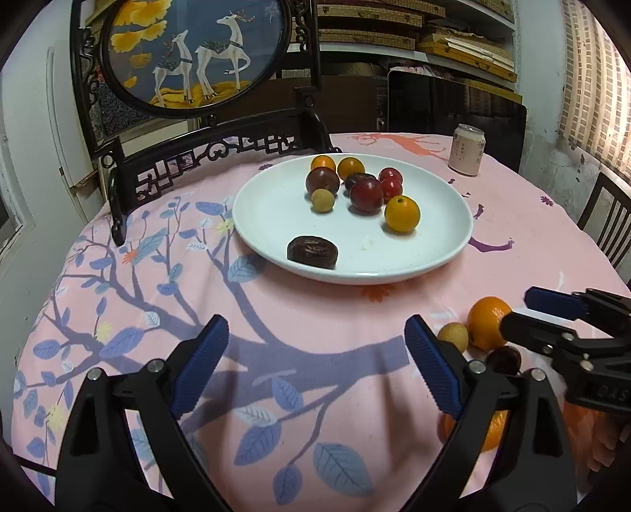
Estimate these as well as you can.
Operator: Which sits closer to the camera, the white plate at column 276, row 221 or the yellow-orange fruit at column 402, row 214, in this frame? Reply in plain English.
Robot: Checking the white plate at column 276, row 221 against the yellow-orange fruit at column 402, row 214, the one with less depth is the yellow-orange fruit.
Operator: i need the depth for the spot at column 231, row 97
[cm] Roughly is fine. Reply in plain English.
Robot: The depth of the spot at column 231, row 97 is 31 cm.
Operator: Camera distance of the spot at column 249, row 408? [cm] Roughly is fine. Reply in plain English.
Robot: The spot at column 249, row 408 has a depth from the camera of 12 cm.
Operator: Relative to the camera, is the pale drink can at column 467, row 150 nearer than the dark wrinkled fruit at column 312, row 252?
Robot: no
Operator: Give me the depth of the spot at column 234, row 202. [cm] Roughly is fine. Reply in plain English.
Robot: From the viewpoint of this photo, the spot at column 234, row 202 is 24 cm away.
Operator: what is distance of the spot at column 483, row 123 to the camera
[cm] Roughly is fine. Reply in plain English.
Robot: From the lens, the spot at column 483, row 123 is about 117 cm away.
